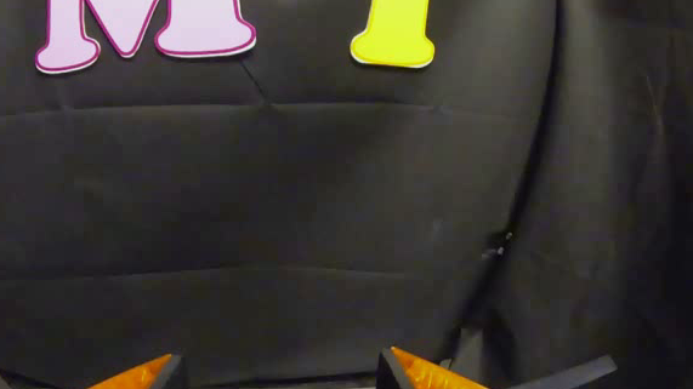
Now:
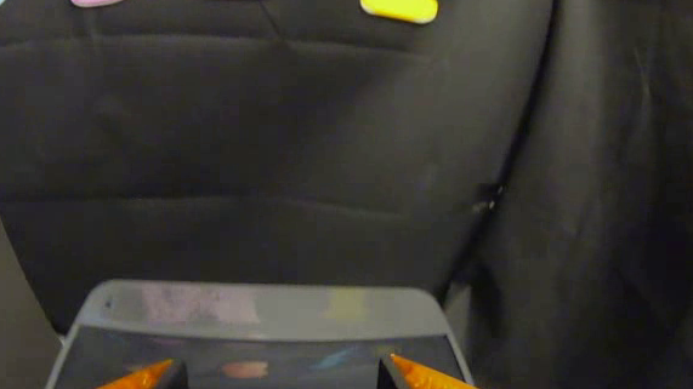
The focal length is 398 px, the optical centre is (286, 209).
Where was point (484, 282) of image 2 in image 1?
[496, 328]
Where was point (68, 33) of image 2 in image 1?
[38, 105]
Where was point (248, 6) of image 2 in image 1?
[227, 67]
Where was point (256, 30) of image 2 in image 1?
[238, 94]
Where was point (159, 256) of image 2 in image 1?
[159, 328]
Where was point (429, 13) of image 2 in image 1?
[425, 58]
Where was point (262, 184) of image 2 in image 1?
[259, 254]
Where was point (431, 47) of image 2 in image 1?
[430, 94]
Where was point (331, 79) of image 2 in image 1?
[324, 140]
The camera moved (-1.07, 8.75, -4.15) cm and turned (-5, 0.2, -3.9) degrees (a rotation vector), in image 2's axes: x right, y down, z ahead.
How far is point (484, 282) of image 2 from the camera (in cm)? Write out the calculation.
Match in image 1: (496, 328)
Lens distortion: too large to triangulate
Depth ≈ 93.0 cm
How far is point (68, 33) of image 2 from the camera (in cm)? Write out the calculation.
Match in image 1: (38, 105)
Lens distortion: too large to triangulate
Depth ≈ 57.4 cm
